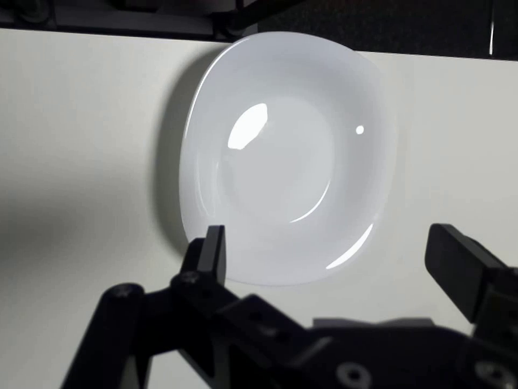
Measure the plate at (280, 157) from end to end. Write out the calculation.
Real span ≈ 21.9 cm
Opposite edges: (264, 285), (309, 35)
Span in pixels = √((309 - 264)² + (285 - 35)²) = 254 px
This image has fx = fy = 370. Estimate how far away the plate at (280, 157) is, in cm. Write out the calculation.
Distance = focal length × real span / span in pixels = 370 × 21.9 / 254 = 31.9 cm
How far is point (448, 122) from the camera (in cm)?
43.0
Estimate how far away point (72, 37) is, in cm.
26.0
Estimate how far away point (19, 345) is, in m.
0.288
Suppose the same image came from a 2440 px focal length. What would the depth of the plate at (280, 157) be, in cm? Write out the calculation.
Distance = focal length × real span / span in pixels = 2440 × 21.9 / 254 = 210.4 cm
